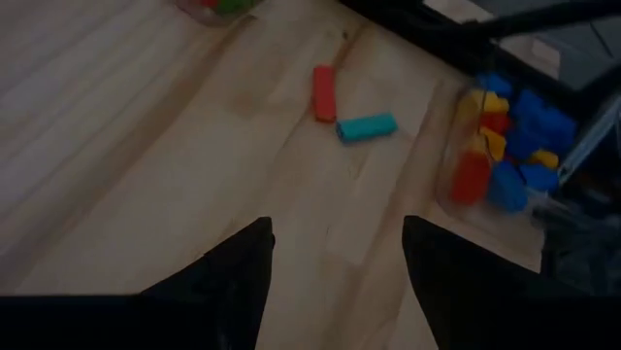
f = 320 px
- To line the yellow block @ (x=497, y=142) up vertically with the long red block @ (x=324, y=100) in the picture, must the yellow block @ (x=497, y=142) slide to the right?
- no
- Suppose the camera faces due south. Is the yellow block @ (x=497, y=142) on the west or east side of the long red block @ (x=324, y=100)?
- west
